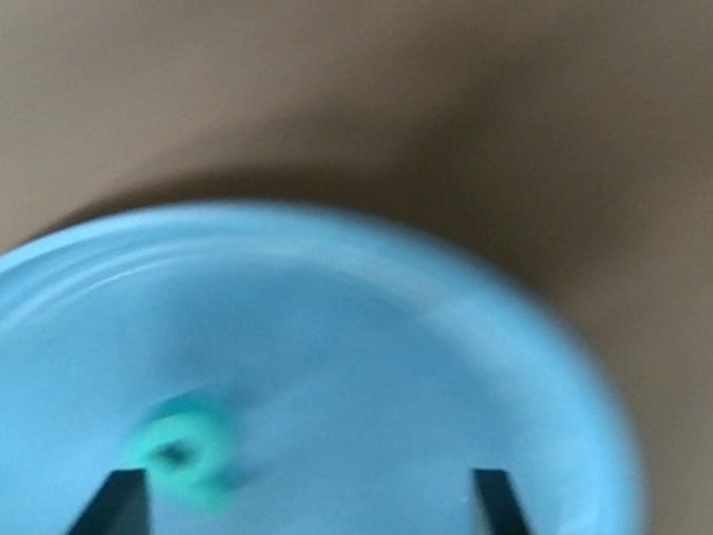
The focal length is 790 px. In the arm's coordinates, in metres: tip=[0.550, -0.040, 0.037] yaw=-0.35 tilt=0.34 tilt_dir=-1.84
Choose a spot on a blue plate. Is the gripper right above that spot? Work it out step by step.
Blue plate: pixel (373, 365)
Where the gripper would land: (312, 401)
Error right in the image ≈ 0.015 m
Error up in the image ≈ 0.011 m
Image right, in the arm's axes = (cos(yaw), sin(yaw)) = (cos(-0.35), sin(-0.35)) = (0.939, -0.343)
Image up, in the arm's axes = (-sin(yaw), cos(yaw)) = (0.343, 0.939)
Move = error right × image right + error up × image up = 0.015 × (0.939, -0.343) + 0.011 × (0.343, 0.939) = (0.018, 0.005) m
Goal = tip + move = (0.550, -0.040) + (0.018, 0.005) = (0.568, -0.035) m
Length of the move = √(0.018² + 0.005²) = 0.019 m
Lined up (within 0.02 m)? 0.019 < 0.02, so yes
